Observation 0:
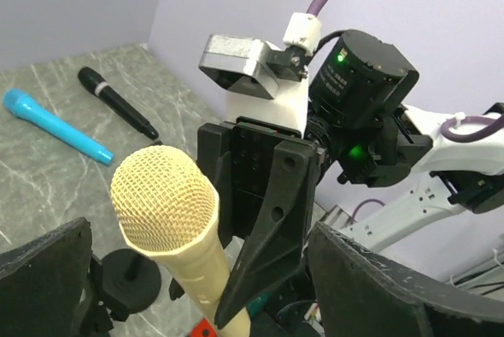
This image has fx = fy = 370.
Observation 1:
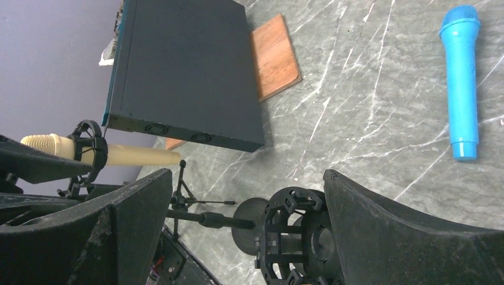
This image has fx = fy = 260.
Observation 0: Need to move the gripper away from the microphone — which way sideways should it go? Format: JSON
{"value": "right"}
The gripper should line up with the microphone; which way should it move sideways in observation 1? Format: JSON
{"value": "right"}
